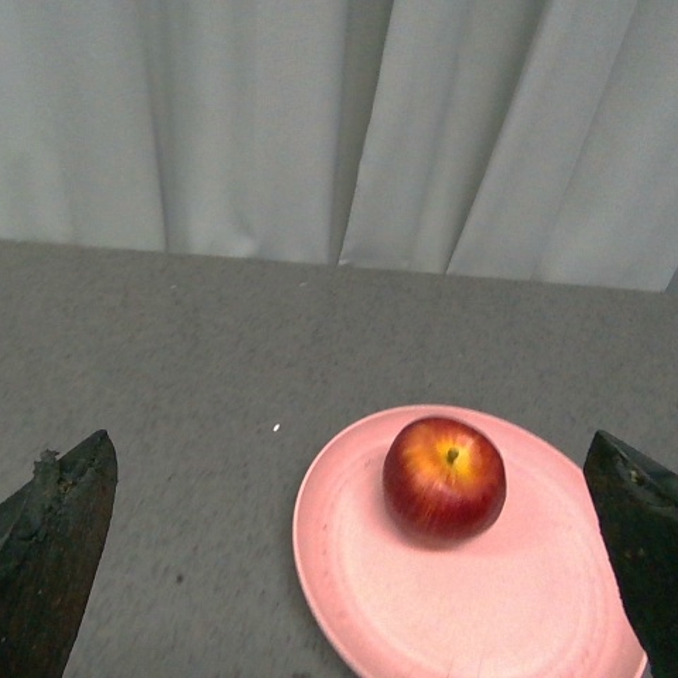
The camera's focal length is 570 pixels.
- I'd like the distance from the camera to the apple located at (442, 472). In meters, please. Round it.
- Looks like 0.34 m.
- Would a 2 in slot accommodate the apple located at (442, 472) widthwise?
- no
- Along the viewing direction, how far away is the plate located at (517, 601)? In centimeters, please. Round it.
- About 35 cm from the camera.
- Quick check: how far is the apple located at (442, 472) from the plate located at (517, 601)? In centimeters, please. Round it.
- Best guess: 10 cm.
